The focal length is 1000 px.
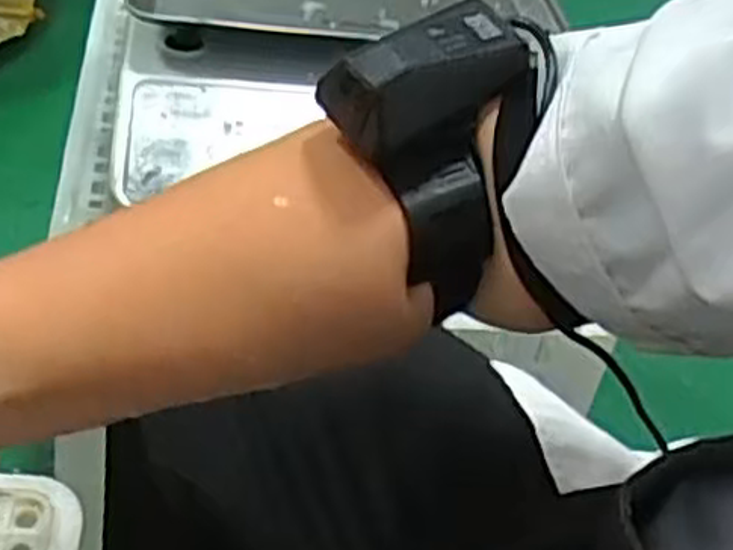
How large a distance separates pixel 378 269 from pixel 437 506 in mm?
171

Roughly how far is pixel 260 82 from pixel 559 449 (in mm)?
365

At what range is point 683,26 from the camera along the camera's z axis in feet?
0.934

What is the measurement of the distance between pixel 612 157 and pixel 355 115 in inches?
2.91

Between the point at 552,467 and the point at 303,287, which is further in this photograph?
the point at 552,467

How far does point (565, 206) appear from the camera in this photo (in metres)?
0.304

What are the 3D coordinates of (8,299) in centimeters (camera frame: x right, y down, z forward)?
(-10.1, 0.7, 27.6)

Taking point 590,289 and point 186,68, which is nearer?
point 590,289

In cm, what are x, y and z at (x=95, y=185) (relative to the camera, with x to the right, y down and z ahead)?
(-20.3, -6.8, 74.0)

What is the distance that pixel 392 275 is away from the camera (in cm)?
32.9

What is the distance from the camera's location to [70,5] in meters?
1.795

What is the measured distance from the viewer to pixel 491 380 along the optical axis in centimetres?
49.8

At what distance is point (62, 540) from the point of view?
528 millimetres

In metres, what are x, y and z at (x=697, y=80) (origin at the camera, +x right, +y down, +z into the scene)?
(0.084, -0.050, 0.269)

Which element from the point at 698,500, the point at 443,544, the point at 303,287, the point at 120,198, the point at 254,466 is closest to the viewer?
the point at 698,500

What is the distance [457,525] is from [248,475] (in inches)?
4.40

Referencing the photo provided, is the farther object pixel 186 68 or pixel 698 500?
pixel 186 68

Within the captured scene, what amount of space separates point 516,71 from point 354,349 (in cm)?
10.5

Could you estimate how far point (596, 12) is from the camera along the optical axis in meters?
2.475

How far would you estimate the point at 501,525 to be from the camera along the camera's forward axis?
17.72 inches

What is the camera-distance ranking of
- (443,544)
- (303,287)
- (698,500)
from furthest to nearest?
1. (443,544)
2. (303,287)
3. (698,500)

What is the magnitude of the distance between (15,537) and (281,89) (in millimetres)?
362

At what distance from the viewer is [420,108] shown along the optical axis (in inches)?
12.29
